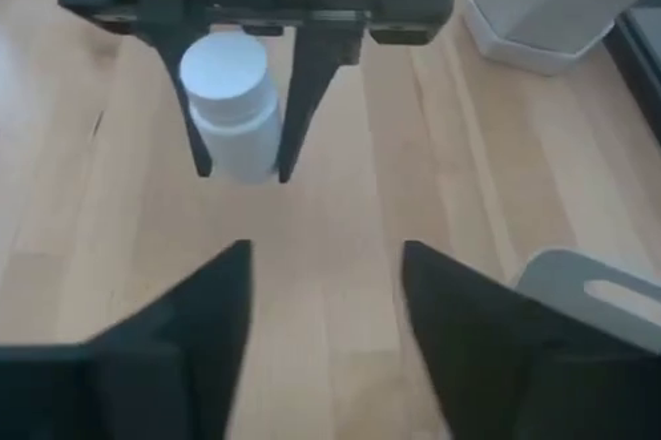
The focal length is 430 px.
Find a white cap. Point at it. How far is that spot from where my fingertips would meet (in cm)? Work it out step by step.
Where the fingertips would meet: pixel (326, 273), depth ≈ 10.9 cm
White cap: pixel (230, 89), depth ≈ 17.0 cm
Ahead = object depth - fingertip depth = 17.0 - 10.9 = 6.1 cm
Right of the fingertips ≈ -3.2 cm
Down from the fingertips ≈ -6.2 cm
Total distance = √(ahead² + right² + down²) = √(6.1² + (-3.2)² + (-6.2)²) = 9.3 cm
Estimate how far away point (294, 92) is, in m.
0.206
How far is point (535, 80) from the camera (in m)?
0.398
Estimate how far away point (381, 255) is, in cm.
31.6
